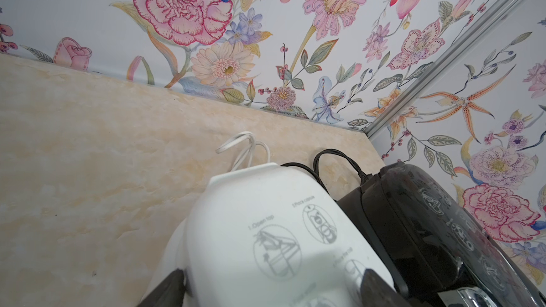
Q: Determine the axial distance between the fingertips and the black coffee machine located at (x=465, y=286).
(a) 0.9in
(b) 0.5in
(c) 1.6in
A: (c) 1.6in
Q: Is the black coffee machine located at (x=465, y=286) left or right of the gripper, and by how much?
(a) right by 5.7in
(b) left by 5.7in
A: (a) right by 5.7in
